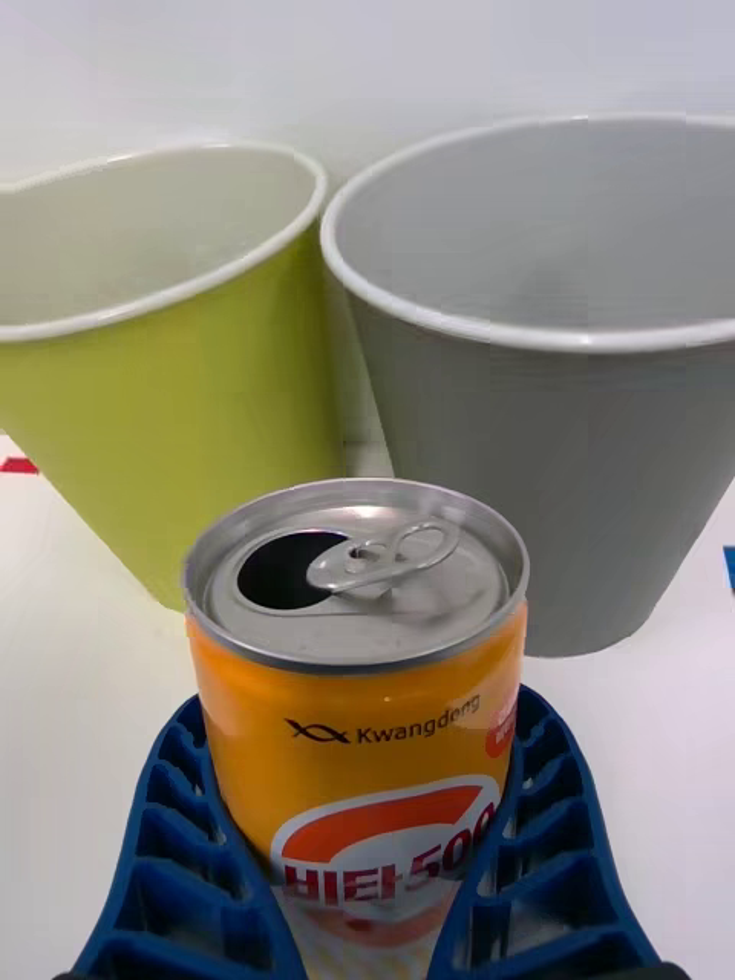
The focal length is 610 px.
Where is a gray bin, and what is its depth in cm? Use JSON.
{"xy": [567, 354], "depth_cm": 17.8}
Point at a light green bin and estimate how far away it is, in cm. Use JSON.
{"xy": [152, 339], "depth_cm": 22.8}
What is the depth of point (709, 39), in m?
0.279
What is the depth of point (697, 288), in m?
0.307
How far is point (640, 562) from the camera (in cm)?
28.0
